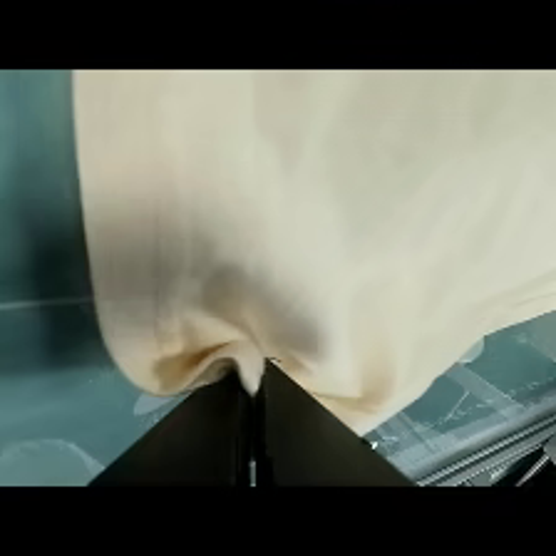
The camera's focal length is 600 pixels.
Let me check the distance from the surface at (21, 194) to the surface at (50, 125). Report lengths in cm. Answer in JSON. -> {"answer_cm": 1.4}
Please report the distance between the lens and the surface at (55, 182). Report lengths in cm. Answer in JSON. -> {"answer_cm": 10.9}
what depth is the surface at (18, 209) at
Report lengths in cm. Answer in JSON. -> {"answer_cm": 10.9}
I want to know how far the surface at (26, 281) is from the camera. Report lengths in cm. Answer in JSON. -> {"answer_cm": 11.9}
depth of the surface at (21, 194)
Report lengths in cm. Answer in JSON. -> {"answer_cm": 10.7}
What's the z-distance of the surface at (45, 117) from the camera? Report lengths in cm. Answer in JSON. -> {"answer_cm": 10.1}
